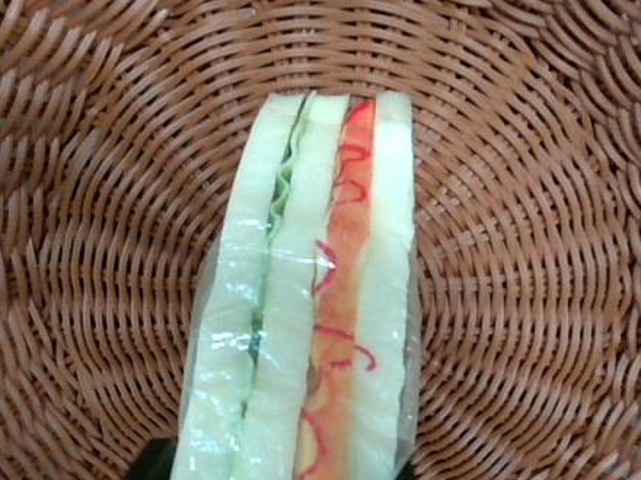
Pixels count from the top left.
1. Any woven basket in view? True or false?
True
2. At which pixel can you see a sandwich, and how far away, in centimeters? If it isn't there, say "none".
(302, 362), 13cm
